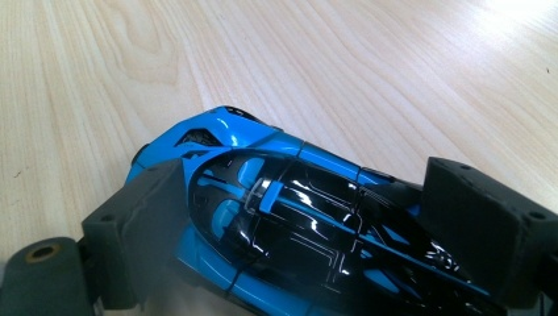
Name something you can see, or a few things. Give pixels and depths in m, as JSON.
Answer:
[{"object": "blue toy car", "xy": [296, 212], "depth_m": 0.083}]

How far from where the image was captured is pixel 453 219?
0.077m

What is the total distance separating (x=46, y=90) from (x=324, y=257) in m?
0.173

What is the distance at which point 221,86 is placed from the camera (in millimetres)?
163

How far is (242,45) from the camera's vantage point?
18.1cm

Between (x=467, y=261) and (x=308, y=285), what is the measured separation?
0.041 meters

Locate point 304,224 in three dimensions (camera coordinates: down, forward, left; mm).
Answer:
(19, 82, -7)

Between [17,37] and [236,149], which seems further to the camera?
[17,37]

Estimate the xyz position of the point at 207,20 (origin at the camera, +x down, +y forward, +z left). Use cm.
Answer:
(-9.3, 19.3, 4.8)

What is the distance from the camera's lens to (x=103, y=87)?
15.9cm

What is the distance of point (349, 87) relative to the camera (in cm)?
16.6

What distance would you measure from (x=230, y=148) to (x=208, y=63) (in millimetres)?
83

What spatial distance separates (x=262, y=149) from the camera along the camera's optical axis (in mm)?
112

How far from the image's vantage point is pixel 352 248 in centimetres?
7.9

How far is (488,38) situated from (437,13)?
0.039m

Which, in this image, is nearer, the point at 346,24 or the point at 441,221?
the point at 441,221

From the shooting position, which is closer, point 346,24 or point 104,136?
point 104,136

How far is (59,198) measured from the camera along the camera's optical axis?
125 millimetres
